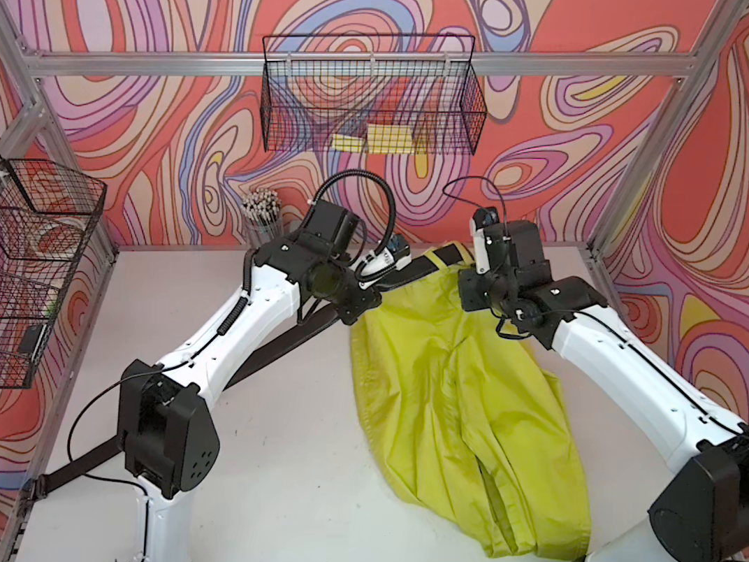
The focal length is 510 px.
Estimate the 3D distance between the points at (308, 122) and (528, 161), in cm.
48.0
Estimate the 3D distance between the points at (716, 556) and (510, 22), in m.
0.839
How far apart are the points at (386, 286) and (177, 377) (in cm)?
40.5
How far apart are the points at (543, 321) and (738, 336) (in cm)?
49.3
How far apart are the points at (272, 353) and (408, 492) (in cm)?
31.7
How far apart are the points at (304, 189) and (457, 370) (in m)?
0.533
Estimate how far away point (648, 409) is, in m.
0.488
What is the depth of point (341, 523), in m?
0.834
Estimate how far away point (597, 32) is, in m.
0.913
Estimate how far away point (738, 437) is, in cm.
44.5
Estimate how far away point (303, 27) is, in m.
0.892
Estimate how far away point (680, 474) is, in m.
0.445
